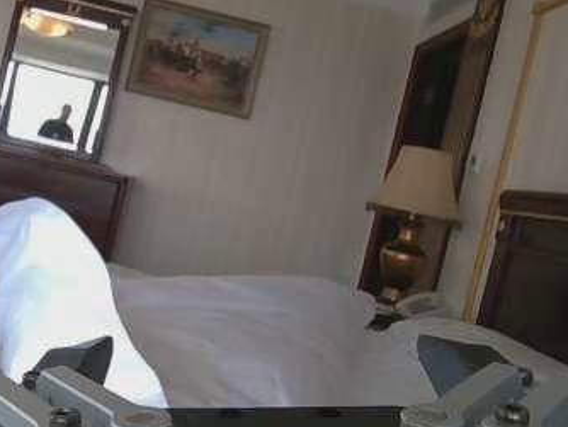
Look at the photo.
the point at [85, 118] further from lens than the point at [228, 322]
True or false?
True
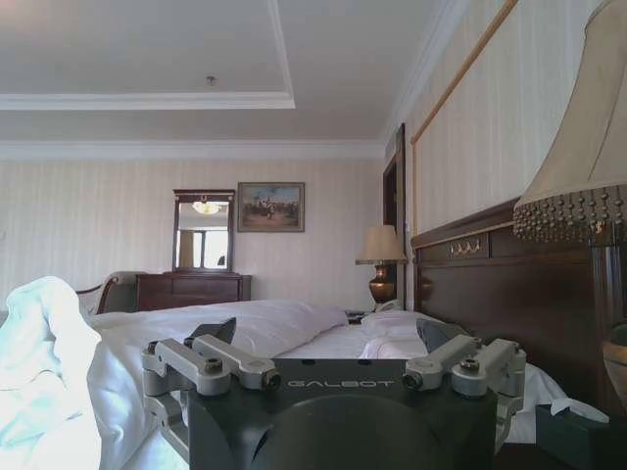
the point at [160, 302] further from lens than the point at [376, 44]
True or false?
True
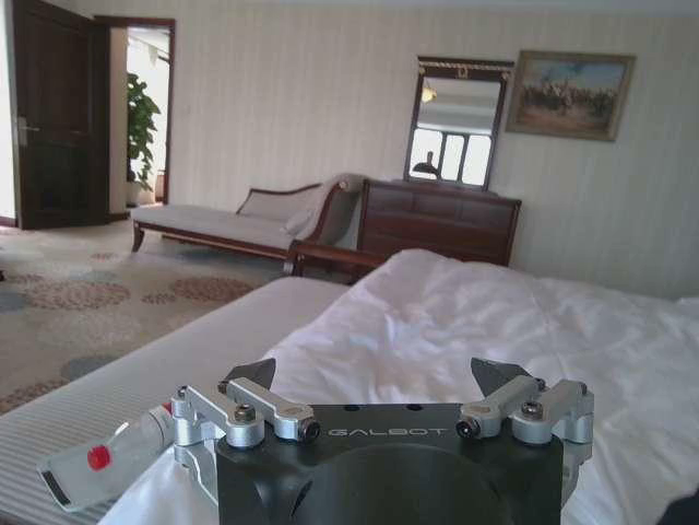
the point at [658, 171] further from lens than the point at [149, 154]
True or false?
False
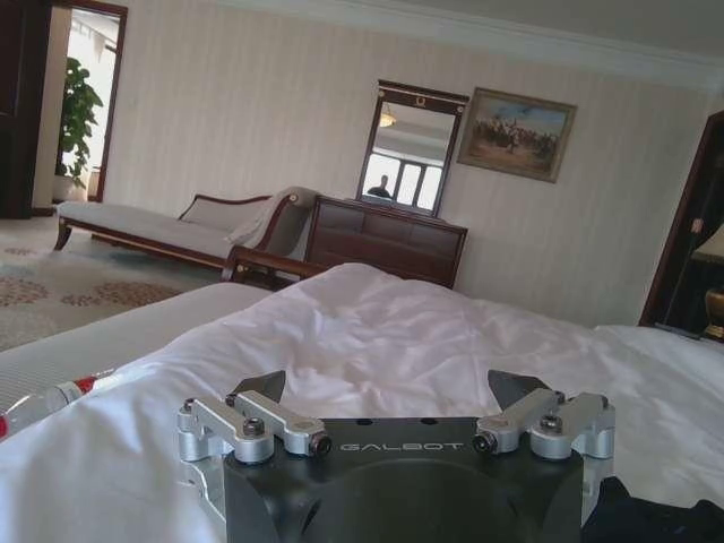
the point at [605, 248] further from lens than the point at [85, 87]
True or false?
False
